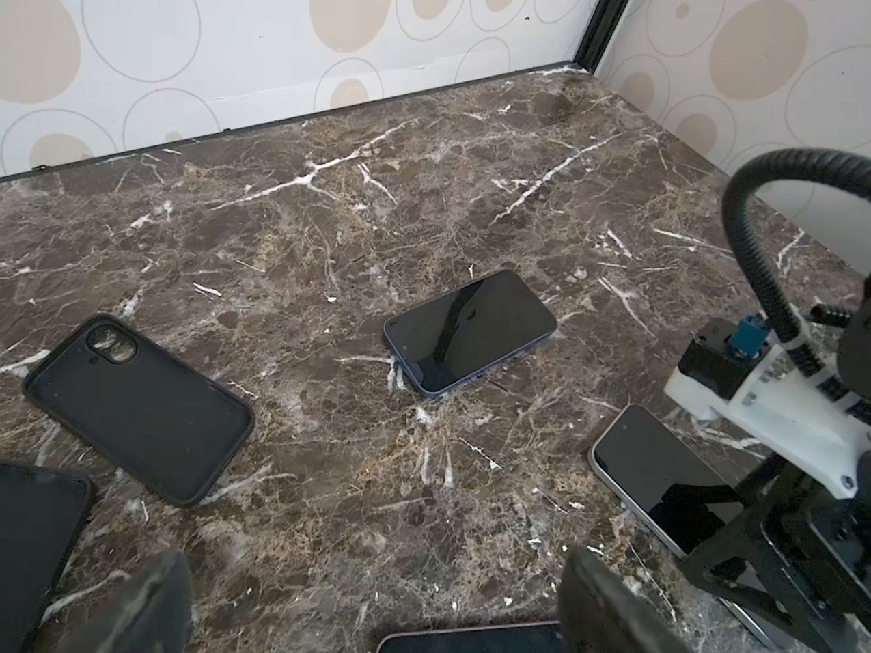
**Does the blue-edged phone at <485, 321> have a width smaller than 5 centimetres? Return a boolean.**
False

**Given the location of the black phone case at <130, 404>, what camera-frame translation (left/right, up/down, forward/back) would bring the blue-edged phone at <485, 321> to it?**
Left 26.4 centimetres; down 5.3 centimetres; back 6.7 centimetres

